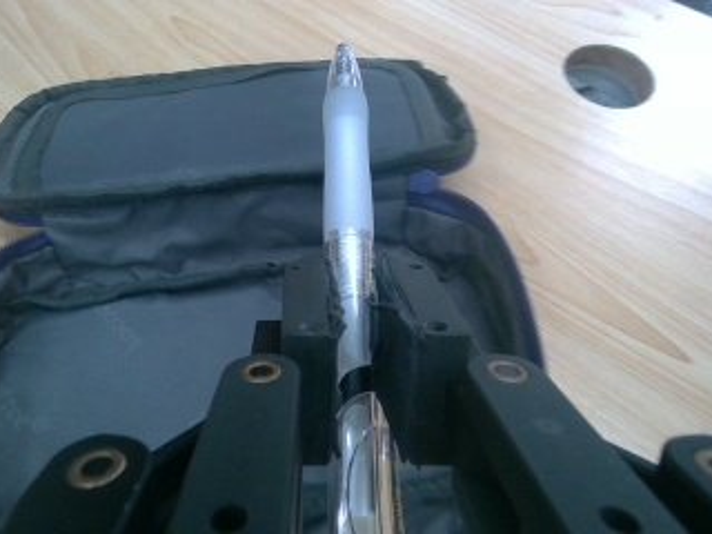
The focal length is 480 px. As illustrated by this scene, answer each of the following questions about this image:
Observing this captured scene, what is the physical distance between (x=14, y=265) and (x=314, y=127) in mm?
138

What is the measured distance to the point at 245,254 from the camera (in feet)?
0.682

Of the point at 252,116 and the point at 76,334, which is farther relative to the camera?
the point at 252,116

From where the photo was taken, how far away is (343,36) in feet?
0.951

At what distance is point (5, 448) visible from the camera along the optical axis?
0.165 metres

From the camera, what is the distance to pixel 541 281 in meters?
0.228

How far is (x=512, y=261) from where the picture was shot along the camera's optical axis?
0.596ft

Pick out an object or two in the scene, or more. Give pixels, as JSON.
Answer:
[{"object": "pen", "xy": [345, 167]}]

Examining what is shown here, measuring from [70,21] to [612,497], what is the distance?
0.354 m

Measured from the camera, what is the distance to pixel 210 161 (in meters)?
0.197

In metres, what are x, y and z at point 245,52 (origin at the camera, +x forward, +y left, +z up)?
(0.279, 0.065, 0.127)

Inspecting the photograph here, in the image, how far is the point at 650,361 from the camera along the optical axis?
21.5 cm

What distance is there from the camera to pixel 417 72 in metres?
0.246

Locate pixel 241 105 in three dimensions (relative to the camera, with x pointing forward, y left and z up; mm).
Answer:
(226, 55, 77)

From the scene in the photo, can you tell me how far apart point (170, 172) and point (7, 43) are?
18.2cm

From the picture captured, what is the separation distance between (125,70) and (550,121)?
24.0cm

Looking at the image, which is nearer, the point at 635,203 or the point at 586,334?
the point at 586,334

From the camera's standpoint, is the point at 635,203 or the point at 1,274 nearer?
the point at 1,274
